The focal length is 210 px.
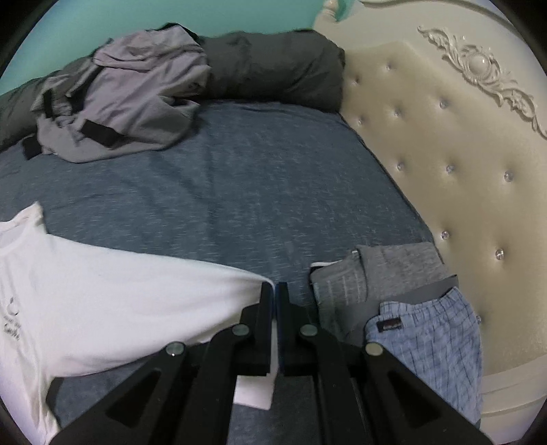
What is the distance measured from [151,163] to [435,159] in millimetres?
586

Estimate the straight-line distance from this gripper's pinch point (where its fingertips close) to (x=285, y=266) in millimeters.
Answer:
164

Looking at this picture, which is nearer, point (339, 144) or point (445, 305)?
point (445, 305)

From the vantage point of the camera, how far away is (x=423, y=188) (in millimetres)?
379

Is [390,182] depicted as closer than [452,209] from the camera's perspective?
No

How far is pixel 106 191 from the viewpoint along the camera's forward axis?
0.283 metres

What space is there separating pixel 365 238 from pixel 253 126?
1.198 ft

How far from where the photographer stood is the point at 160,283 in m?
0.153

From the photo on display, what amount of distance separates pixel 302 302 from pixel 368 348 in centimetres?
21.0

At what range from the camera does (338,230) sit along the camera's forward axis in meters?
0.346

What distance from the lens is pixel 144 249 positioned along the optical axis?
257 millimetres

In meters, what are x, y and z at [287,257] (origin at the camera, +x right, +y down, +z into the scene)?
(0.021, 0.032, 0.301)

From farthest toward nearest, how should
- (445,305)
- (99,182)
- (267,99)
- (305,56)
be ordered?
(267,99) > (305,56) > (99,182) > (445,305)

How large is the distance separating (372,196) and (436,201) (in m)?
0.154

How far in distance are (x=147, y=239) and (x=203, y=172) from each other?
6.34 inches

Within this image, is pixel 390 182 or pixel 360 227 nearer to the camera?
pixel 360 227

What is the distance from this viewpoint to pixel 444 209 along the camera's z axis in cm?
33.2

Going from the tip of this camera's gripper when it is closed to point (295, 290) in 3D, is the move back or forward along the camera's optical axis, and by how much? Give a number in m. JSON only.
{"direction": "forward", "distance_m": 0.146}

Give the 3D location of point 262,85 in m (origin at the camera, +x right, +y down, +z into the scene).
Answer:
(-0.029, -0.412, 0.470)

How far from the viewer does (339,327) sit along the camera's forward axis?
21.4cm

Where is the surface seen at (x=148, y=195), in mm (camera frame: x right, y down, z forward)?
(-209, -67, 305)

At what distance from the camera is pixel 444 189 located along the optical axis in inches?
12.79

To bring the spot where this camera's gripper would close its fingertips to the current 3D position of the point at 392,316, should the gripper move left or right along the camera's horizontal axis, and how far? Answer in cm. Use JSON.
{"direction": "right", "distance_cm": 13.0}

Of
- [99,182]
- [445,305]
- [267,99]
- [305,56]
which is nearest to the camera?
[445,305]

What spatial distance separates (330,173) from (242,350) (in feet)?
1.360

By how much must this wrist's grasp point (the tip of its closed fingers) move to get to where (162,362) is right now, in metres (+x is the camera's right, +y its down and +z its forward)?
(-0.039, 0.008, -0.073)

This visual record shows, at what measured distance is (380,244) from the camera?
0.345 meters
